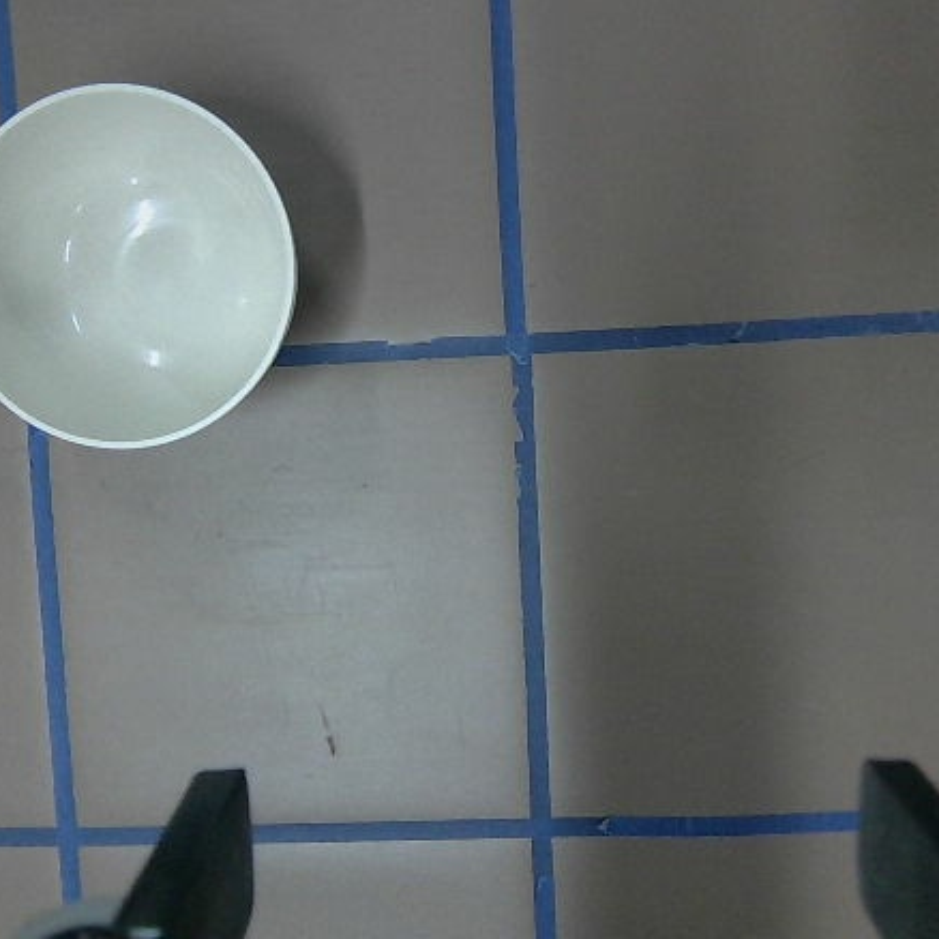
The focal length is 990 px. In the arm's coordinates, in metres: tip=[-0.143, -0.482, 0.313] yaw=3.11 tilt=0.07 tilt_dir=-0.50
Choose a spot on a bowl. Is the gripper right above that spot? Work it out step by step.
Bowl: pixel (118, 243)
Spot straight below the gripper: (538, 498)
Gap right in the image ≈ -0.199 m
Gap up in the image ≈ 0.125 m
Image right, in the arm's axes = (cos(yaw), sin(yaw)) = (cos(3.11), sin(3.11)) = (-1.000, 0.032)
Image up, in the arm's axes = (-sin(yaw), cos(yaw)) = (-0.032, -1.000)
Move = gap right · image right + gap up · image up = -0.199 · (-1.000, 0.032) + 0.125 · (-0.032, -1.000) = (0.195, -0.131) m
Goal = tip + move = (-0.143, -0.482) + (0.195, -0.131) = (0.052, -0.613) m
Distance to move = √(0.195² + (-0.131)²) = 0.235 m
Lined up (within 0.02 m)? 0.235 ≥ 0.02, so no
